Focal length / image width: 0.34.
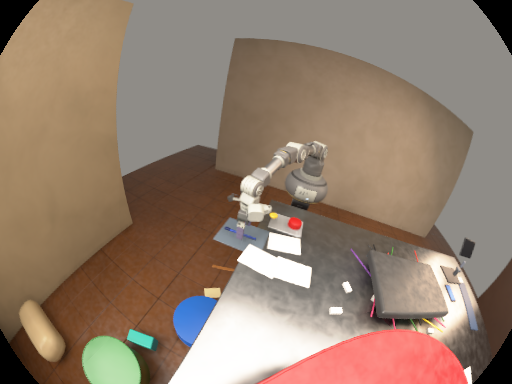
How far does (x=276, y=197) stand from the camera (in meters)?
2.70

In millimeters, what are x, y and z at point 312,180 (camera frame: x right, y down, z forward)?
(387, -79, 1155)

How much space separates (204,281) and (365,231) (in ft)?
4.22

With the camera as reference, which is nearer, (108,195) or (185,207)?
(108,195)

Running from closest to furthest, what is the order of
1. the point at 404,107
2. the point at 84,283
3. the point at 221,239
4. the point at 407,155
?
the point at 221,239
the point at 84,283
the point at 404,107
the point at 407,155

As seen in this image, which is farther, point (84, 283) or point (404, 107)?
point (404, 107)

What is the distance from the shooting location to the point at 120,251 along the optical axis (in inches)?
49.33

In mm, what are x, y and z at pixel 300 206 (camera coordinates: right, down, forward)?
(349, 114, 1336)

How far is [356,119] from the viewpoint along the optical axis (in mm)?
2095

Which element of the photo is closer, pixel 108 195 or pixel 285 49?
pixel 108 195

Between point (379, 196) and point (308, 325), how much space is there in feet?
9.07

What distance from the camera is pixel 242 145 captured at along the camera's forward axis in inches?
111.67

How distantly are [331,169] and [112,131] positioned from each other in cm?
281.5

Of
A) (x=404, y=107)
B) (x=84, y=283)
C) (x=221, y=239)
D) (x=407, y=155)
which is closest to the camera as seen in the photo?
(x=221, y=239)

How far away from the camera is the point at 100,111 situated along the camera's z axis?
0.87m

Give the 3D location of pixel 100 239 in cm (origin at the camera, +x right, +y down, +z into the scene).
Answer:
(-150.3, 45.9, 117.1)

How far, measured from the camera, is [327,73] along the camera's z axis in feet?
6.37

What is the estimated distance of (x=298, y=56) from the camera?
1948mm

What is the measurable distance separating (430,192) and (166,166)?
4.92 meters

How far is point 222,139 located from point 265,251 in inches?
99.65

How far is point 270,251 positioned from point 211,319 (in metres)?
0.40

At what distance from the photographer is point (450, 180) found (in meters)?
1.75

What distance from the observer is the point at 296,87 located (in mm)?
2178
